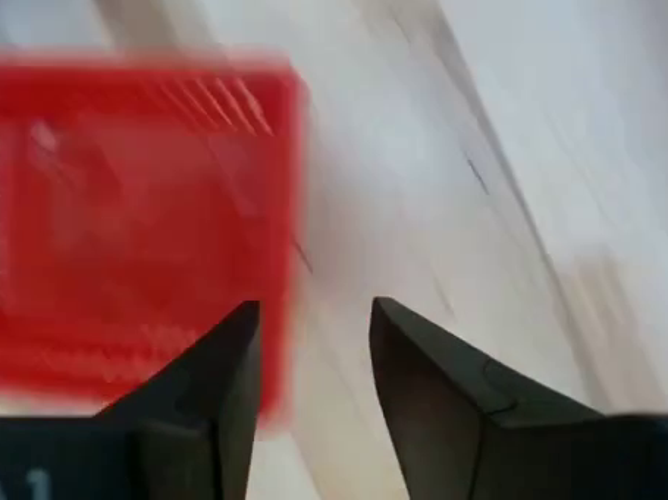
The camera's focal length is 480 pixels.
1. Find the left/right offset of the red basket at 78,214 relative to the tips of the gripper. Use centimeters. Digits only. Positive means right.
-9.5
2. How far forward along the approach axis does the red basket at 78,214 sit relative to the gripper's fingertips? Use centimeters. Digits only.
10.8
